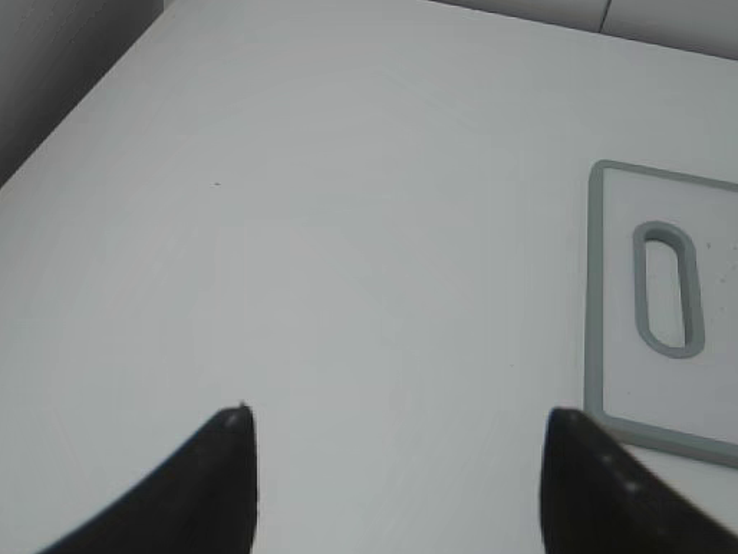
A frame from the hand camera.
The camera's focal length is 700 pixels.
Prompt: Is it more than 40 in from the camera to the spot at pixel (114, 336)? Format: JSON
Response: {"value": false}

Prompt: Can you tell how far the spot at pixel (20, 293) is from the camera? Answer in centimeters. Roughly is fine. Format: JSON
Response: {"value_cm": 42}

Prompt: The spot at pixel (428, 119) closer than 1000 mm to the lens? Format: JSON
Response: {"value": true}

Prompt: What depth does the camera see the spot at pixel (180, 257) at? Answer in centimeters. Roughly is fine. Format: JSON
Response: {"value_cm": 45}

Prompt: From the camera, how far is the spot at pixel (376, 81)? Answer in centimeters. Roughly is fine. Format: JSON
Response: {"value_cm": 58}

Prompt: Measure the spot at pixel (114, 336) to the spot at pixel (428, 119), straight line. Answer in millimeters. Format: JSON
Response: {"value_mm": 286}

